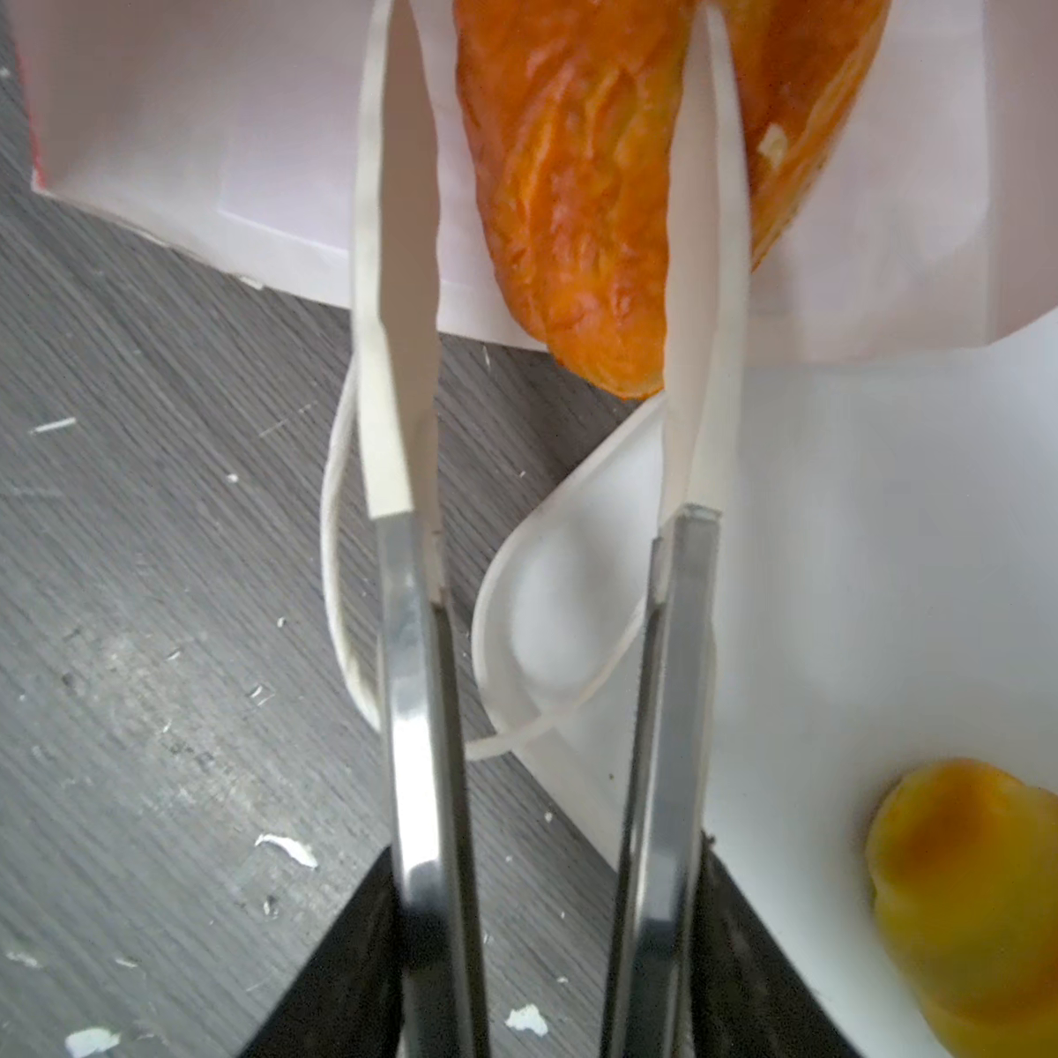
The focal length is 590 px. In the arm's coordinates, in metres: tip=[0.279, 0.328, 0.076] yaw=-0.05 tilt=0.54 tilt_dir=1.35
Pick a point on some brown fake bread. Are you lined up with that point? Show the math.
Brown fake bread: at (564, 183)
Where the gripper would land: (522, 768)
Gap right in the image ≈ 0.005 m
Gap up in the image ≈ 0.113 m
Image right, in the arm's axes = (cos(yaw), sin(yaw)) = (cos(-0.05), sin(-0.05)) = (0.999, -0.050)
Image up, in the arm's axes = (-sin(yaw), cos(yaw)) = (0.050, 0.999)
Move = gap right · image right + gap up · image up = 0.005 · (0.999, -0.050) + 0.113 · (0.050, 0.999) = (0.011, 0.113) m
Target = tip + move = (0.279, 0.328) + (0.011, 0.113) = (0.290, 0.441) m
Distance to move = √(0.011² + 0.113²) = 0.114 m
Lined up (within 0.02 m)? 0.114 ≥ 0.02, so no
